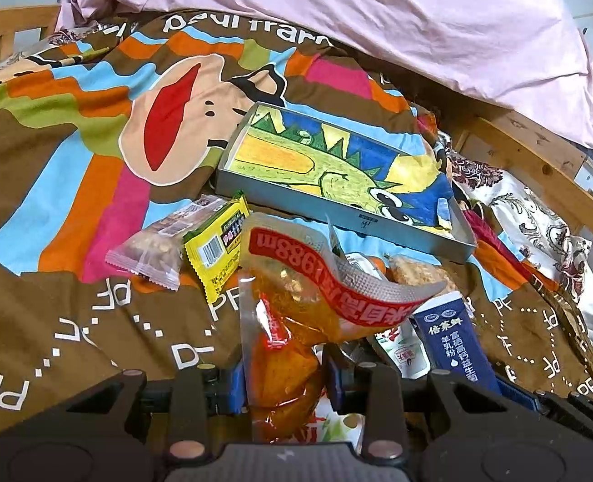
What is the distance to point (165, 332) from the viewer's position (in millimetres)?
194

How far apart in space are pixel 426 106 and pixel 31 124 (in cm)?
101.4

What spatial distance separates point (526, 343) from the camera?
1.014ft

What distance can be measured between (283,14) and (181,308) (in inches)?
28.57

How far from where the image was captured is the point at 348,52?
0.725 metres

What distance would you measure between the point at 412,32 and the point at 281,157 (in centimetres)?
51.3

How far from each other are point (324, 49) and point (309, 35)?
5.7 centimetres

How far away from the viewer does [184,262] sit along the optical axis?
239 millimetres

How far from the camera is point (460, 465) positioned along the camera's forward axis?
47mm

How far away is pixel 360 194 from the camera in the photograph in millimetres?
485

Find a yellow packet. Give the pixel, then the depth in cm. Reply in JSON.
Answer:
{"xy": [219, 250], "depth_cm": 26.0}

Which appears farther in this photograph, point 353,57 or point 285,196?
point 353,57

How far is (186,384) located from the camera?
0.082 meters

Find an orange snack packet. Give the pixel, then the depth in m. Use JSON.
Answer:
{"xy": [285, 318], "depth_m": 0.125}

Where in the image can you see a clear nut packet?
[153,250]

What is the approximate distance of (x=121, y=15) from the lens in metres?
0.652

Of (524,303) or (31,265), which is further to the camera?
(524,303)

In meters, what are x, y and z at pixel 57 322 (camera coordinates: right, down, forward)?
(-0.136, 0.043, 0.152)

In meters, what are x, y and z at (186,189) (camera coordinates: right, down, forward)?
(-0.116, -0.056, 0.344)

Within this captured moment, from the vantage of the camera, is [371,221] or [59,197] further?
[371,221]

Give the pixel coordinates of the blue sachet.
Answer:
[453,341]
